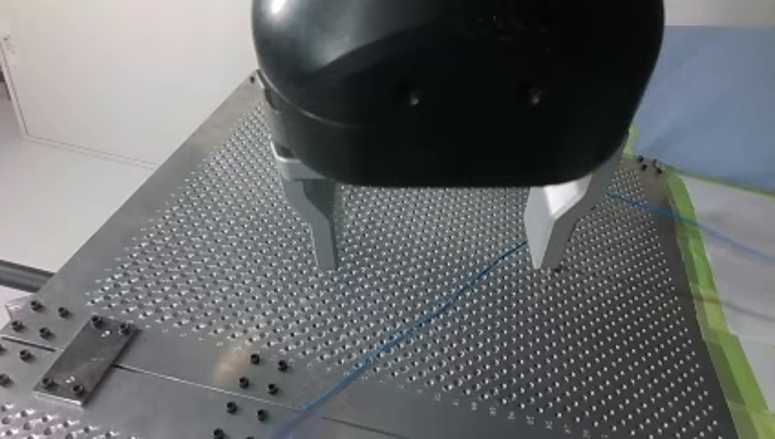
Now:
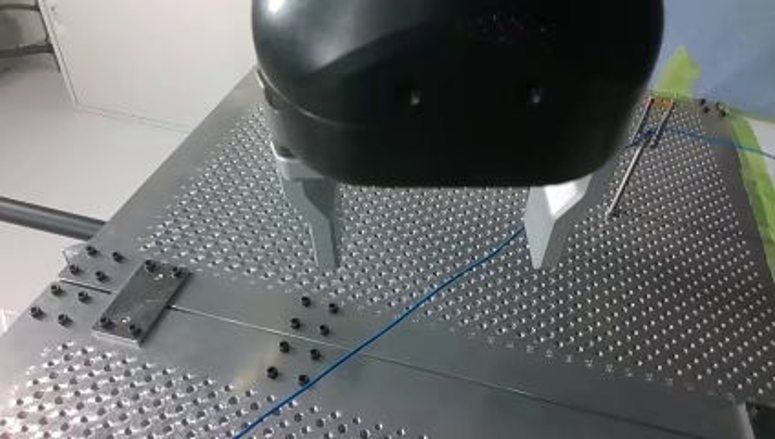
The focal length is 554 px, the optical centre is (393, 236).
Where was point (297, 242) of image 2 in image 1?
[249, 297]
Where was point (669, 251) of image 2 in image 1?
[607, 307]
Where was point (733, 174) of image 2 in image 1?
[668, 231]
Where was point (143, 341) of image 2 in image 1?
[86, 402]
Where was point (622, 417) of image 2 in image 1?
out of view
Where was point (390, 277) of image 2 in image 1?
[340, 332]
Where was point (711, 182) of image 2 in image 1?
[647, 238]
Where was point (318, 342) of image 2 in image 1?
[266, 402]
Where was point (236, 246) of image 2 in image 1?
[186, 300]
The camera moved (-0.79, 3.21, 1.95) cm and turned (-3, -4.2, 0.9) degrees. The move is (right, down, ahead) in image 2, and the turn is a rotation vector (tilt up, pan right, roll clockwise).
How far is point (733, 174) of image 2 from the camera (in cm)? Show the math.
Same point in image 1: (668, 231)
Lens distortion: small
Corrected for the turn = (668, 231) rotated by (3, 4.2, -0.9) degrees = (721, 196)
Shift in y = 196 - 174 = 22 px
Pixels from centre = 196 - 236 = -40 px
Depth = (focal length × move down - pixels from centre × move ahead) / shift = (554 × 3.21 - (-40) × 1.95) / 22 = (1778.34 - (-78)) / 22 = 1856.34 / 22 = 84.4 cm
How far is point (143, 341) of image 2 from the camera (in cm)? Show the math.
Same point in image 1: (86, 402)
Lens distortion: small
Corrected for the turn = (86, 402) rotated by (3, 4.2, -0.9) degrees = (143, 370)
Shift in y = 370 - 341 = 29 px
Pixels from centre = 370 - 236 = 134 px
Depth = (focal length × move down - pixels from centre × move ahead) / shift = (554 × 3.21 - 134 × 1.95) / 29 = (1778.34 - 261.3) / 29 = 1517.04 / 29 = 52.3 cm
